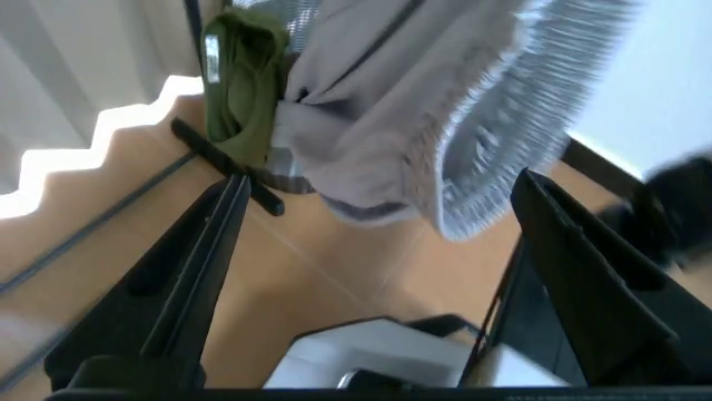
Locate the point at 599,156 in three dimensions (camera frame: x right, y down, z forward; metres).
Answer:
(0.892, -0.142, 1.303)

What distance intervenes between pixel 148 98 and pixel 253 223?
0.436 metres

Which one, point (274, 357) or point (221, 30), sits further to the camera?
point (274, 357)

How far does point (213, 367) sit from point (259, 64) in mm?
573

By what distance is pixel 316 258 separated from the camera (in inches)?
33.97

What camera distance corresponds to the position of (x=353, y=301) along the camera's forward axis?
84.3 cm

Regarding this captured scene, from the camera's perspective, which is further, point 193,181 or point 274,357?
point 193,181

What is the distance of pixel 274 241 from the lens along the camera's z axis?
855 mm

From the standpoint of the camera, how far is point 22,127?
29.30 inches

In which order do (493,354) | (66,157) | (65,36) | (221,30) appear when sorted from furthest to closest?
1. (66,157)
2. (65,36)
3. (221,30)
4. (493,354)

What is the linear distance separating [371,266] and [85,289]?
1.996 feet

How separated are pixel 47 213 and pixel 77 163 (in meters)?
0.131

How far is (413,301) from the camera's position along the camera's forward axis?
2.883ft

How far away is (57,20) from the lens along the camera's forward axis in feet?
2.237

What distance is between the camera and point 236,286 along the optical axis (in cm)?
79.4

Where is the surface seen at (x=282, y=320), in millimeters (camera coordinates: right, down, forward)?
(-145, 263, 778)

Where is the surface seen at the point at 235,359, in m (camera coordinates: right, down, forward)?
(-0.229, 0.325, 0.728)

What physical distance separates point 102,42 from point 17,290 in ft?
1.728

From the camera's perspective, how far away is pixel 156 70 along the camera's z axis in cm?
92.0

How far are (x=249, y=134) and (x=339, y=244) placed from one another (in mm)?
452

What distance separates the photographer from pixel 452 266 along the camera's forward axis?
94.5 centimetres

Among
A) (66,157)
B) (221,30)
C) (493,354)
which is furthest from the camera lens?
(66,157)
